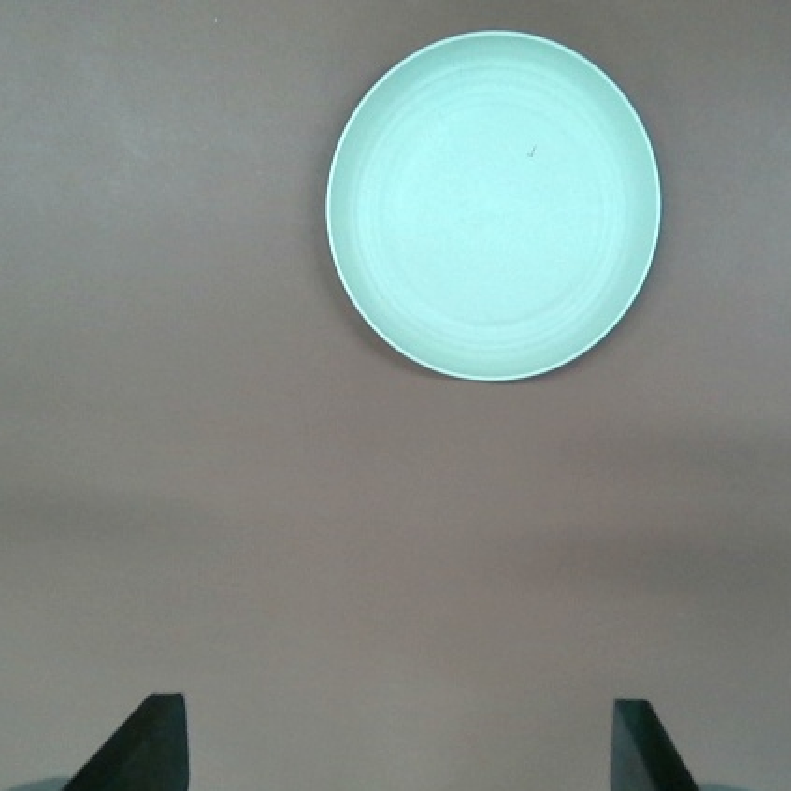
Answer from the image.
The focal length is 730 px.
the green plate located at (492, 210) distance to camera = 50.4 cm.
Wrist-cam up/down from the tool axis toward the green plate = Up.
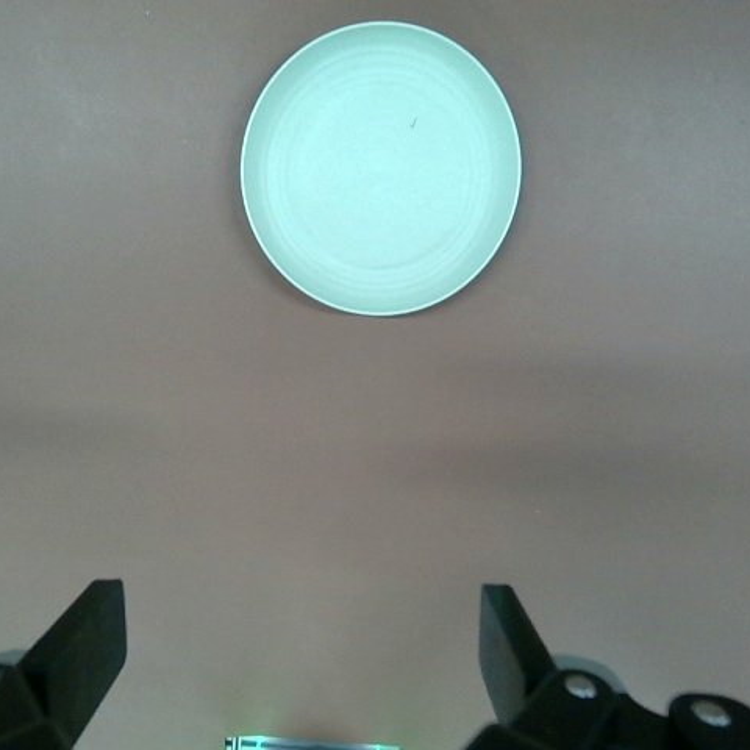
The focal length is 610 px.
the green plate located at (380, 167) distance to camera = 50.1 cm.
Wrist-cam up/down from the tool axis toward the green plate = Up.
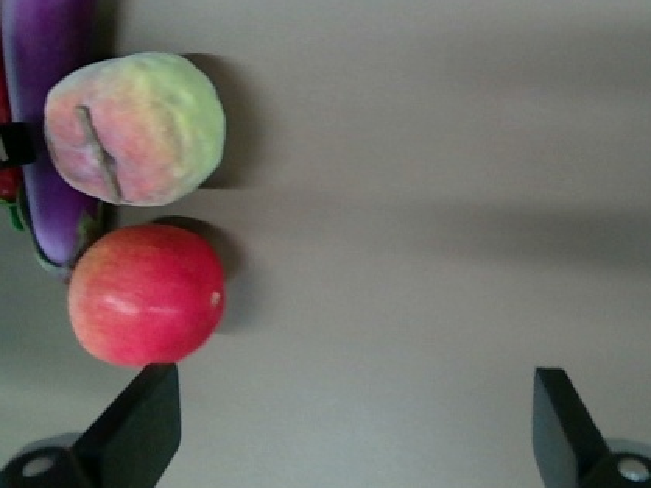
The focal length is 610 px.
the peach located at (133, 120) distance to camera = 25.9 cm.
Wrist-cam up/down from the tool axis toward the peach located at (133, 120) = Up.
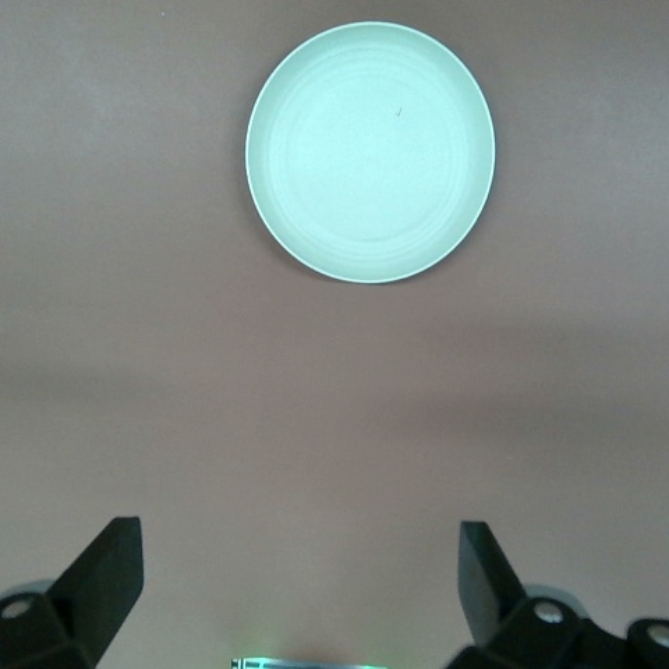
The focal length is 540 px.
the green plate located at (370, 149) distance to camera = 50.2 cm.
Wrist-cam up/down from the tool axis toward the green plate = Up.
